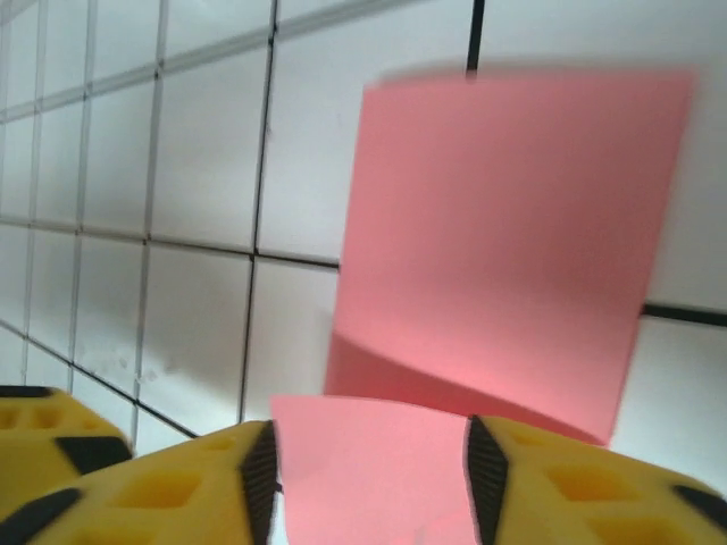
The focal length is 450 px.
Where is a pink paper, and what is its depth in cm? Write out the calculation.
Position in the image: (511, 192)
Endpoints: (469, 413), (532, 71)
Span in pixels = √((532 − 469)² + (413 − 71)²) = 348 px
Actual span ≈ 10.8 cm
Distance = focal length × actual span ÷ span in pixels = 450 × 10.8 ÷ 348 = 14.0 cm
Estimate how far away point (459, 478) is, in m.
0.15
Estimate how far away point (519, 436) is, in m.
0.08
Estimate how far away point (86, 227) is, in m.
0.32
